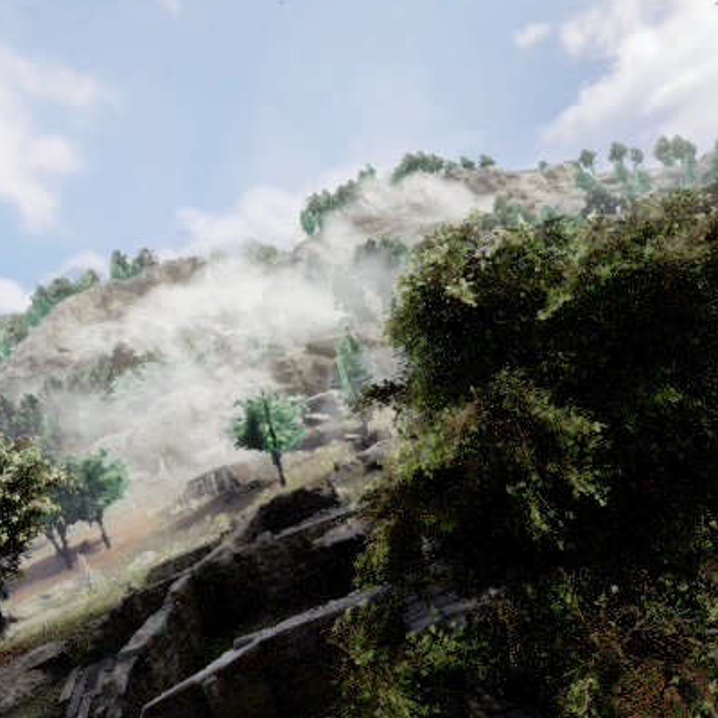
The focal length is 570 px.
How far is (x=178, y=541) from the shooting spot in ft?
174

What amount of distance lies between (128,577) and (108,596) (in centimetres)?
1002

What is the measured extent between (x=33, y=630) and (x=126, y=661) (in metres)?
16.9

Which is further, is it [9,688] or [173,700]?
[9,688]

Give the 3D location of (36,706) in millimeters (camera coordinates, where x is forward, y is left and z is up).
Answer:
(21670, 11388, -12258)

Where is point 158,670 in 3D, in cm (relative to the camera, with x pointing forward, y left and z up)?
(1812, 596, -929)

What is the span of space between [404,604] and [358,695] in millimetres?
1223

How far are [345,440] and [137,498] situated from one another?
35.4m

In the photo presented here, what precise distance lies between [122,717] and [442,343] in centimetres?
1407

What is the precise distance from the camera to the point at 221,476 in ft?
197

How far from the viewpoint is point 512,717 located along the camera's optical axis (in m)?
6.55

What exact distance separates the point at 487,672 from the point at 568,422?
3260 mm

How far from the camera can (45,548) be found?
71.4 metres

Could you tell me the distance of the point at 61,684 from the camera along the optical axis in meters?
22.3

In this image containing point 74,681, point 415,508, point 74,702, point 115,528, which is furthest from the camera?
point 115,528

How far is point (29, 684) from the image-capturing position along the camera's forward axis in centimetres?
2297

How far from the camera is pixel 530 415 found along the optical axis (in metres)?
6.35

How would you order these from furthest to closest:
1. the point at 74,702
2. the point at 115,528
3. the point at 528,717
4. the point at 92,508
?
1. the point at 115,528
2. the point at 92,508
3. the point at 74,702
4. the point at 528,717

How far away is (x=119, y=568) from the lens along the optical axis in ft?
171

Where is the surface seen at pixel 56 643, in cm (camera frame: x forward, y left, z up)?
(2428, 1207, -1133)

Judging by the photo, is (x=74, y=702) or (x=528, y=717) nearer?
(x=528, y=717)

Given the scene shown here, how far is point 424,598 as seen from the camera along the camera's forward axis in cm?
767

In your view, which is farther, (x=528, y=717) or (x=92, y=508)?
(x=92, y=508)
